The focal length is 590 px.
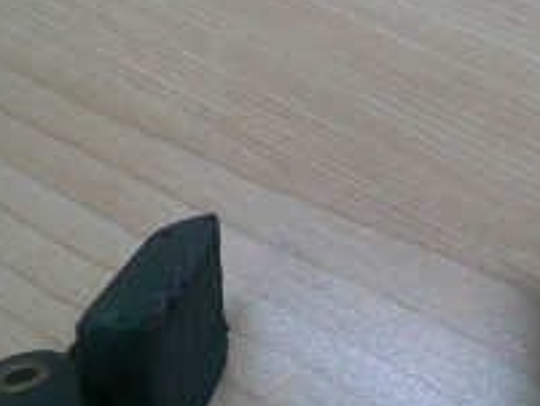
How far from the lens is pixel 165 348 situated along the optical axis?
0.070 metres

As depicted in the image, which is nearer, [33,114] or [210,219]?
[210,219]

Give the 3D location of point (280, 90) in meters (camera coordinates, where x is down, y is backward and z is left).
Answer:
(-0.026, -0.139, -0.003)

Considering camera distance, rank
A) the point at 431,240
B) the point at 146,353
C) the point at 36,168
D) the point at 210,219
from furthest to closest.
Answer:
the point at 36,168 → the point at 431,240 → the point at 210,219 → the point at 146,353

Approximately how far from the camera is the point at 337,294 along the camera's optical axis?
0.110 m

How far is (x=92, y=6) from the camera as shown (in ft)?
0.531

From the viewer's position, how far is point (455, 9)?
0.482 ft

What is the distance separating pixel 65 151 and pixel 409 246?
0.078 metres

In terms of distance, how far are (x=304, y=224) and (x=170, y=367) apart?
5.4cm

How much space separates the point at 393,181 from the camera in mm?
122

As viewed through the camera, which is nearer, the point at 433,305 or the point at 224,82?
the point at 433,305

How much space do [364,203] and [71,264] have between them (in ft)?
0.196

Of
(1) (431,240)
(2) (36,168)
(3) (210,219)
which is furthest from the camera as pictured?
(2) (36,168)

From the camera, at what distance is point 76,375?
0.065 meters

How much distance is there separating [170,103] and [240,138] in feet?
0.066

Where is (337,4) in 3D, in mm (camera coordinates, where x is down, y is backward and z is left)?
(-52, -152, -18)

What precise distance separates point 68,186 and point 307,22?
70 millimetres

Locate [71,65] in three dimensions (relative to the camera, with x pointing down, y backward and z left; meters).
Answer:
(-0.033, -0.150, 0.048)

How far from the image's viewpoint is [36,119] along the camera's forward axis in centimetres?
14.2

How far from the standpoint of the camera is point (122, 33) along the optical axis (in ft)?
0.508

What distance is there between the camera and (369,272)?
112 mm

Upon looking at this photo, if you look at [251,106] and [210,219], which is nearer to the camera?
[210,219]
